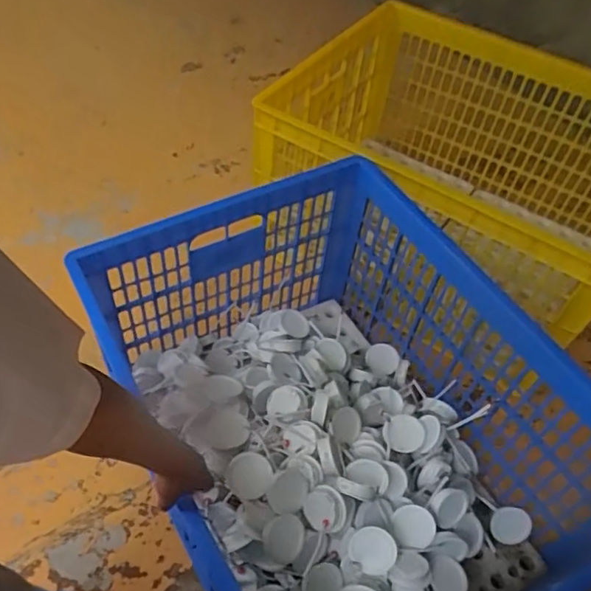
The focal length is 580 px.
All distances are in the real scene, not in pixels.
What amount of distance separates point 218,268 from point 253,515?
1.711ft

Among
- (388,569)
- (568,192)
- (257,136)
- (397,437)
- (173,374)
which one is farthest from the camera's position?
(568,192)

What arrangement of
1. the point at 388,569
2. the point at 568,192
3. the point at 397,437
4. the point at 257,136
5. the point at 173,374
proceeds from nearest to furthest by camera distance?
the point at 388,569 → the point at 397,437 → the point at 173,374 → the point at 257,136 → the point at 568,192

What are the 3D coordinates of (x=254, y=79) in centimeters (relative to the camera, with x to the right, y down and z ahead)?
(-14.7, -71.1, 203.8)

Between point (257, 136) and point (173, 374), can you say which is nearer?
point (173, 374)

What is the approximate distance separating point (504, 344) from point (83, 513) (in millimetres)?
860

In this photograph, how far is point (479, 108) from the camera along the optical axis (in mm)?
1620

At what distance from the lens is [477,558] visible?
105.7cm

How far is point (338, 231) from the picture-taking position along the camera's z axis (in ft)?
4.30

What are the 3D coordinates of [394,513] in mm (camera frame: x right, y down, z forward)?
(163, 364, 938)

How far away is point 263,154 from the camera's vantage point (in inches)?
54.22

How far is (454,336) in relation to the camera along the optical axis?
1.13m

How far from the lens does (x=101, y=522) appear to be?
3.546ft

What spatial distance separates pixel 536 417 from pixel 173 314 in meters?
0.72

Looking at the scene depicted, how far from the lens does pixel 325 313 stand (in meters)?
1.42

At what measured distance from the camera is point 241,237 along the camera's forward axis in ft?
3.83

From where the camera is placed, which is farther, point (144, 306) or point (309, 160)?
point (309, 160)

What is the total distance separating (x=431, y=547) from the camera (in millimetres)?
937

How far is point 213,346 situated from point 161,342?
0.11m

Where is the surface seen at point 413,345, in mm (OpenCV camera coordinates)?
(251, 112, 1267)

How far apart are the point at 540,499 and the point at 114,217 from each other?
1333 millimetres

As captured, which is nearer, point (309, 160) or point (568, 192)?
point (309, 160)

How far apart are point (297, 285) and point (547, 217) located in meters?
0.76
